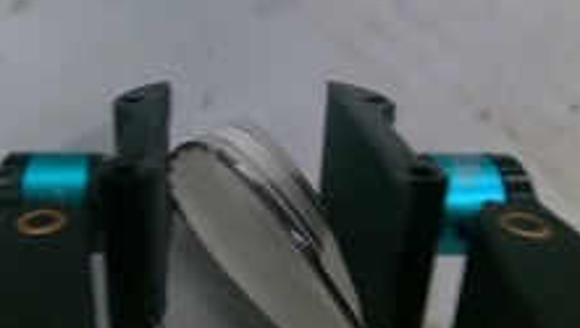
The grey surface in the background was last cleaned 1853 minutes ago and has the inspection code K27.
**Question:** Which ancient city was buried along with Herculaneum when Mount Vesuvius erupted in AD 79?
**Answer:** Pompeii

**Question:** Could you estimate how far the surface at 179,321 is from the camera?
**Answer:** The depth is 10.3 cm.

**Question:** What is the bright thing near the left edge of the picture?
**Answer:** It is a shiny turquoise band on the gripper.

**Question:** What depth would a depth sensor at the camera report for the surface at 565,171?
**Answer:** About 14.4 cm from the camera.

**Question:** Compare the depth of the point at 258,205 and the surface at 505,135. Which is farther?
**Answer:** That's the surface at 505,135.

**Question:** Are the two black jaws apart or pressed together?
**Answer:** Apart

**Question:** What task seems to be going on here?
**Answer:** A gripper seems to be about to grasp or let go of a pale object with a shiny edge.

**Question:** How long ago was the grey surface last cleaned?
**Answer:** The grey surface was last cleaned 1853 minutes ago.

